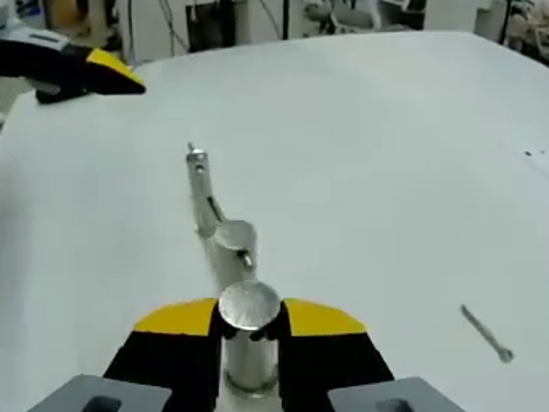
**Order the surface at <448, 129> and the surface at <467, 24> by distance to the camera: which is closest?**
The surface at <448, 129>

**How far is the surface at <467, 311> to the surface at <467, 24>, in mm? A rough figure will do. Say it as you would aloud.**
Three thousand six hundred thirty millimetres

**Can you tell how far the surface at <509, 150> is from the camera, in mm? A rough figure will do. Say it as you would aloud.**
Three hundred thirty-two millimetres

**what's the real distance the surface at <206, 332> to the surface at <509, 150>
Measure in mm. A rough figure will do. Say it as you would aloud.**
Three hundred ninety-four millimetres

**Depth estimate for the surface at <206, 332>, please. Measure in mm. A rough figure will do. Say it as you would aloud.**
Eighty-nine millimetres

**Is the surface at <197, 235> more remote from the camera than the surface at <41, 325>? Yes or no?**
Yes

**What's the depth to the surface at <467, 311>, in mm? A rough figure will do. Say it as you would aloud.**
One hundred eighty-eight millimetres

